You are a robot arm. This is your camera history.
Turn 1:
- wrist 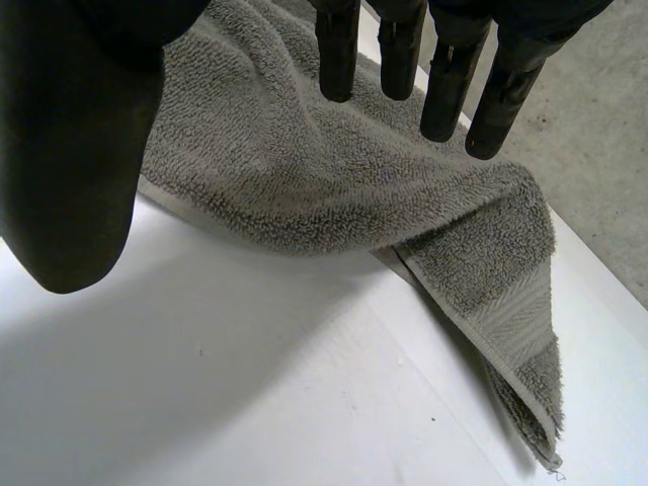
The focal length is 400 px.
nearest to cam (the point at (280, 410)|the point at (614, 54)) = the point at (280, 410)
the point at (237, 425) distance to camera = 147 millimeters
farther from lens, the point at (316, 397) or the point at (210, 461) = the point at (316, 397)
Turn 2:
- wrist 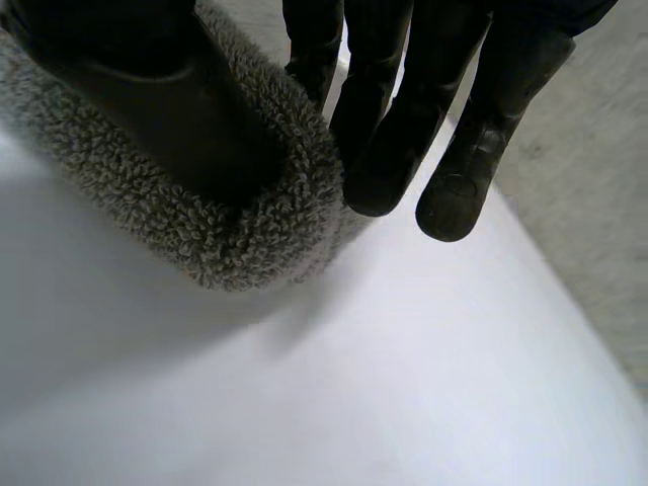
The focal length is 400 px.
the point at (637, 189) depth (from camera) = 525 millimeters
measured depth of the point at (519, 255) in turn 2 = 505 millimeters
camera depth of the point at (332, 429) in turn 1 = 165 millimeters
